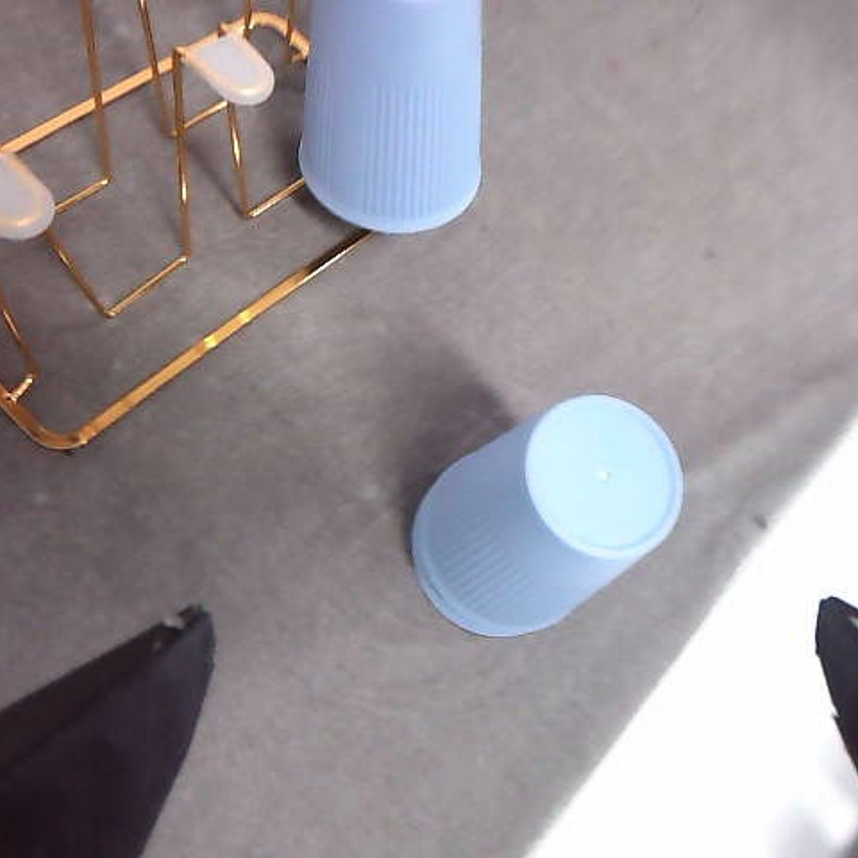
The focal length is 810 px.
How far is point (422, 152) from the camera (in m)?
0.340
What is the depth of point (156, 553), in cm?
33.9
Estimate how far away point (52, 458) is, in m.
0.338
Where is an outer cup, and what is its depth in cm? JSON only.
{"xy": [537, 519], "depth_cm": 26.1}
